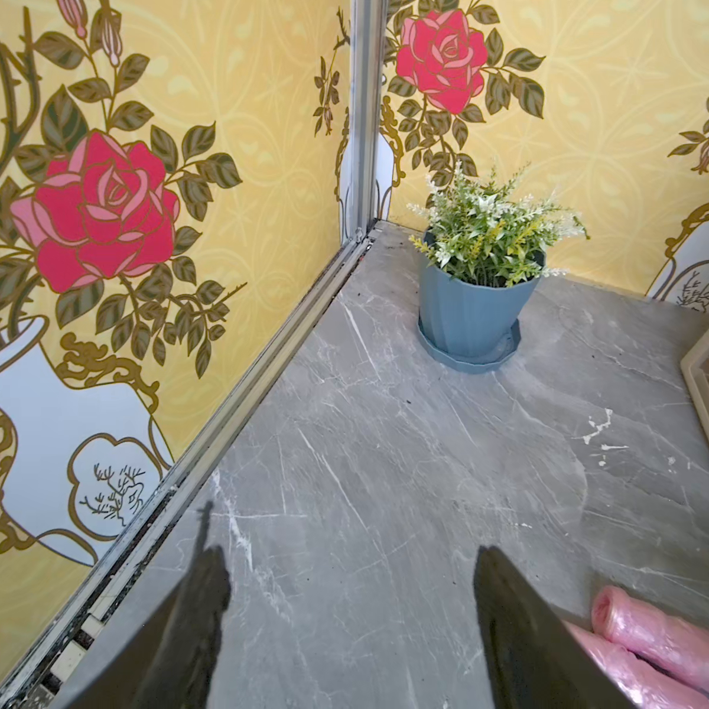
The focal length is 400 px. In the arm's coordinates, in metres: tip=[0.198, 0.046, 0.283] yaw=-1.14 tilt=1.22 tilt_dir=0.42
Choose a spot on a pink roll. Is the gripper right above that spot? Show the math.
Pink roll: pixel (699, 656)
Spot straight below the gripper: (336, 686)
Gap right in the image ≈ 0.261 m
Gap up in the image ≈ 0.013 m
Image right, in the arm's axes = (cos(yaw), sin(yaw)) = (cos(-1.14), sin(-1.14)) = (0.418, -0.909)
Image up, in the arm's axes = (-sin(yaw), cos(yaw)) = (0.909, 0.418)
Move = gap right · image right + gap up · image up = 0.261 · (0.418, -0.909) + 0.013 · (0.909, 0.418) = (0.121, -0.232) m
Target = tip + move = (0.198, 0.046) + (0.121, -0.232) = (0.319, -0.186) m
Length of the move = √(0.121² + (-0.232)²) = 0.262 m
Lined up (within 0.02 m)? 0.262 ≥ 0.02, so no
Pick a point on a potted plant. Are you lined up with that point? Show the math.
Potted plant: pixel (490, 234)
Spot straight below the gripper: (336, 686)
Gap right in the image ≈ 0.140 m
Gap up in the image ≈ 0.297 m
Image right, in the arm's axes = (cos(yaw), sin(yaw)) = (cos(-1.14), sin(-1.14)) = (0.418, -0.909)
Image up, in the arm's axes = (-sin(yaw), cos(yaw)) = (0.909, 0.418)
Move = gap right · image right + gap up · image up = 0.140 · (0.418, -0.909) + 0.297 · (0.909, 0.418) = (0.328, -0.003) m
Target = tip + move = (0.198, 0.046) + (0.328, -0.003) = (0.526, 0.043) m
Length of the move = √(0.328² + (-0.003)²) = 0.328 m
Lined up (within 0.02 m)? 0.328 ≥ 0.02, so no
